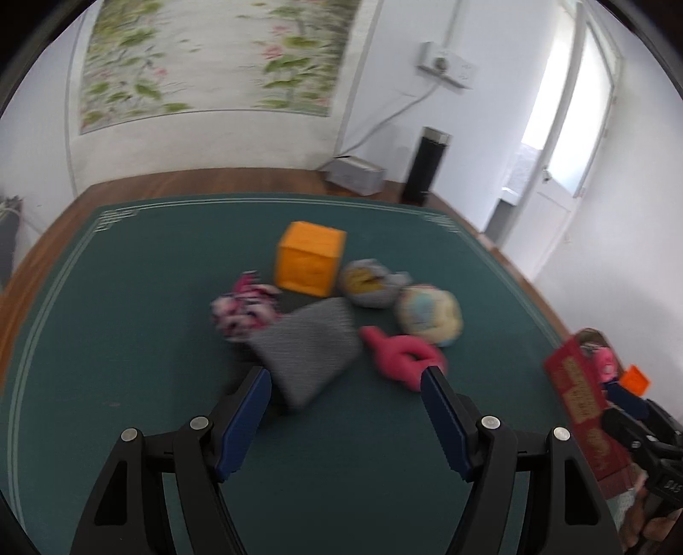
Q: Is the surface at (x=454, y=237) nearer than 36 in to the camera or not? (yes/no)
A: yes
Q: Estimate the distance between the camera and the surface at (x=208, y=104). Round it.
A: 16 in
Q: the surface at (x=249, y=496) or the surface at (x=552, y=404) nearer to camera
A: the surface at (x=249, y=496)
Q: distance from the surface at (x=208, y=104) to the surface at (x=249, y=496)? Round it.
A: 26 in
Q: camera to the surface at (x=338, y=108) longer than camera to the surface at (x=319, y=163)? (yes/no)
A: no
Q: If I'm looking through this camera, how far away is the surface at (x=474, y=395)? Round it.
A: 9 in
Q: I need the actual distance from the surface at (x=552, y=404) to the surface at (x=454, y=237), not the on-screen one. Round it.
A: 14 in
Q: What's the length of the vector from the surface at (x=319, y=163) to the surface at (x=474, y=395)? Round it.
A: 24 in
